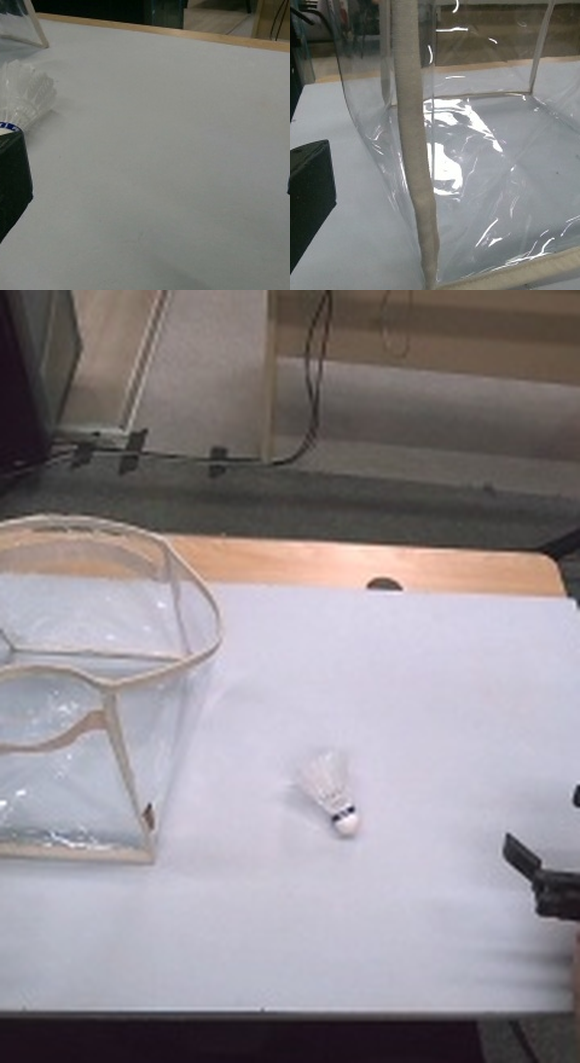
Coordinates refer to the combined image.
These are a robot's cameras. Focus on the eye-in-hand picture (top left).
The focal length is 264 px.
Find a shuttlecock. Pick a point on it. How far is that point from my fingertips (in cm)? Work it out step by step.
Where the fingertips would meet: pixel (161, 160), depth ≈ 11.2 cm
Shuttlecock: pixel (22, 98), depth ≈ 23.9 cm
Forward = object depth - fingertip depth = 23.9 - 11.2 = 12.7 cm
Right of the fingertips ≈ -11.7 cm
Down from the fingertips ≈ -4.9 cm
Distance = sqrt(forward^2 + right^2 + down^2) = sqrt(12.7^2 + (-11.7)^2 + (-4.9)^2) = 17.9 cm
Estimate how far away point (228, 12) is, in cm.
304.3
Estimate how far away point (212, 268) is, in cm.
14.5
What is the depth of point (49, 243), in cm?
16.4
